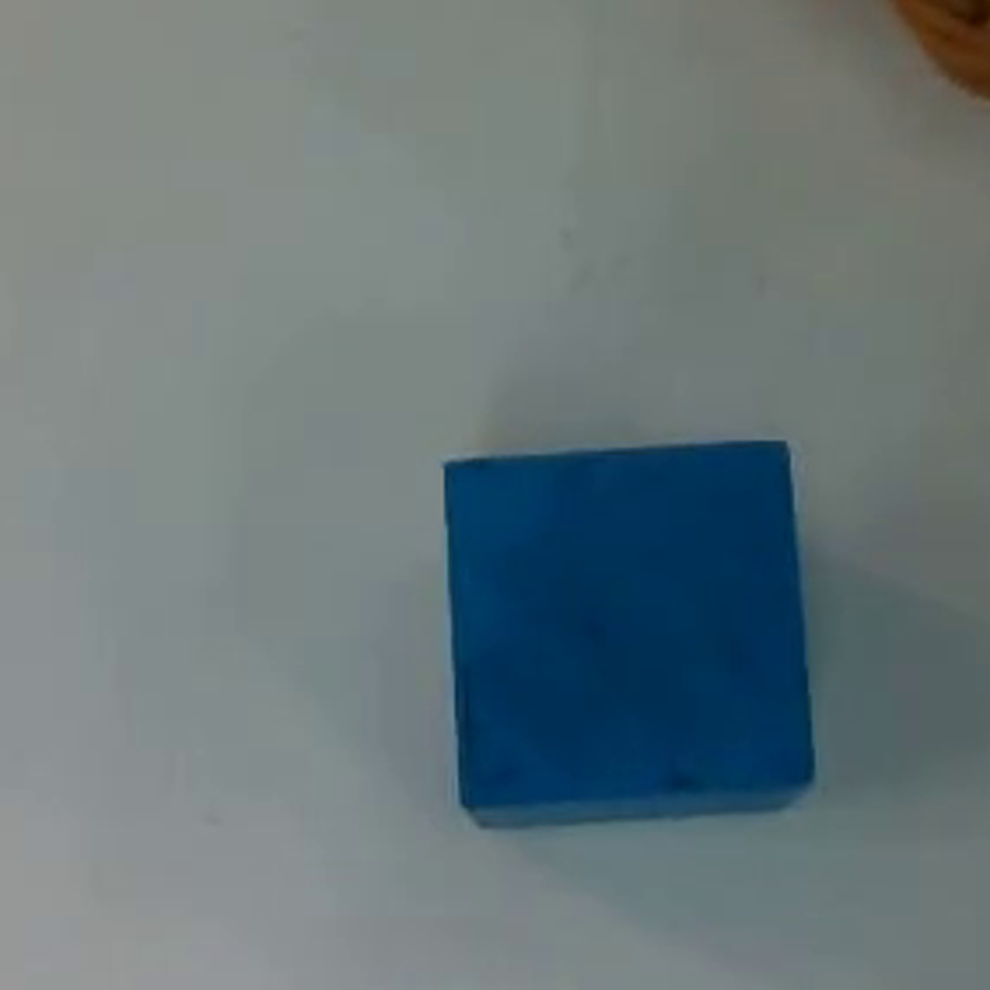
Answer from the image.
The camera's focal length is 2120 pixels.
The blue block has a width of 49 millimeters.
